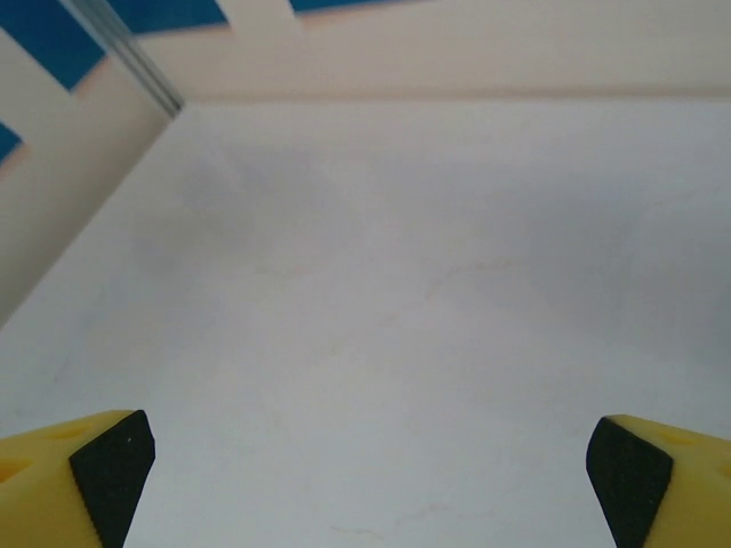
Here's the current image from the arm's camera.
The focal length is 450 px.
**Question:** Camera-to-point at <549, 171> range in centimeters? Round it.
**Answer:** about 45 cm

**Question:** Camera-to-point at <123, 480> range in centimeters? Round it.
**Answer:** about 9 cm

**Question:** Camera-to-point at <689, 521> range in centimeters? Round it.
**Answer:** about 7 cm

**Question:** Camera-to-point at <482, 420> range in centimeters? Round it.
**Answer:** about 34 cm

**Question:** Camera-to-point at <575, 142> range in centimeters? Round it.
**Answer:** about 45 cm

**Question:** Camera-to-point at <524, 363> range in centimeters? Round it.
**Answer:** about 36 cm

**Question:** Please report the distance between the lens and the point at <347, 356>. Give it in centimeters. Round it.
**Answer:** about 42 cm

